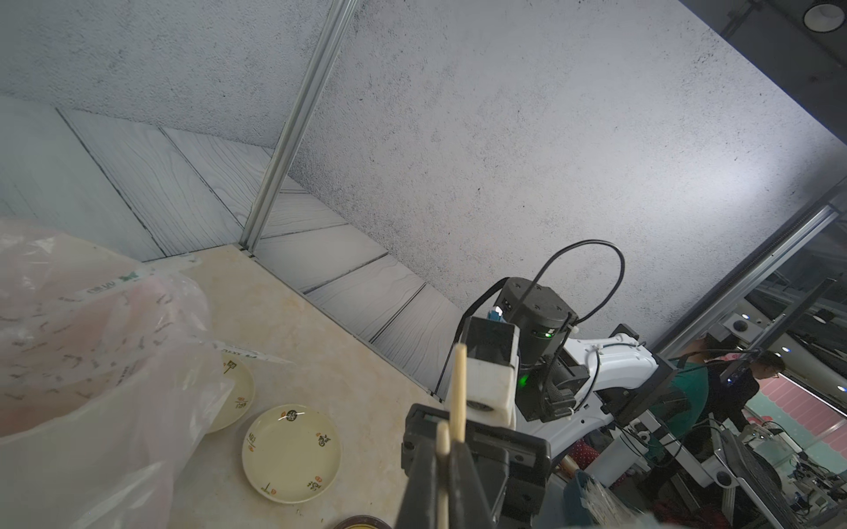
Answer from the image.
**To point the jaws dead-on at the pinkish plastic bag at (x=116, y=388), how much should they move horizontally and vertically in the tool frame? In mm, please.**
left: 207 mm / down: 57 mm

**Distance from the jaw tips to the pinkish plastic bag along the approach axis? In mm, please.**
80 mm

